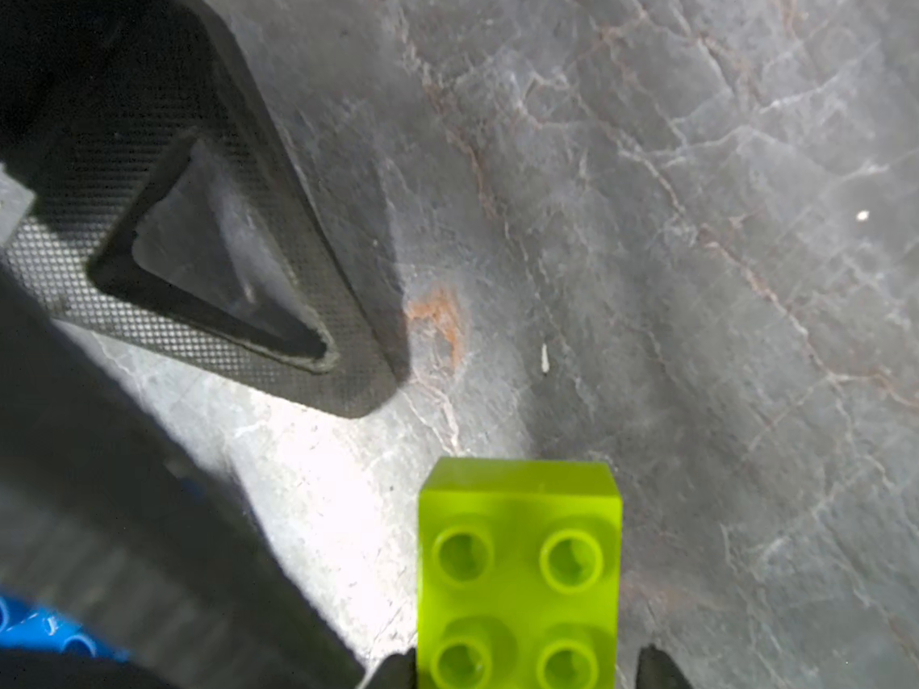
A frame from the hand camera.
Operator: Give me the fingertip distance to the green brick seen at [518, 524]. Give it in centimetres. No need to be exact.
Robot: 3
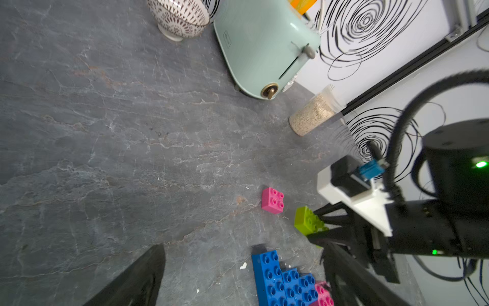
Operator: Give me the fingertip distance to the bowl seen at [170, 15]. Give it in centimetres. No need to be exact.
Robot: 33
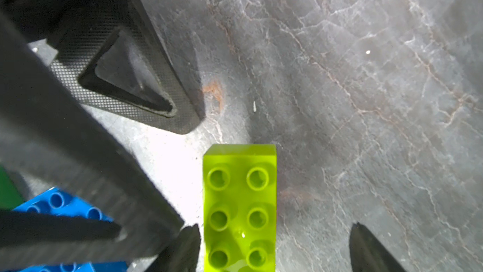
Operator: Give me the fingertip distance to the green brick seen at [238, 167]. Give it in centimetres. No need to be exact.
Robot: 3
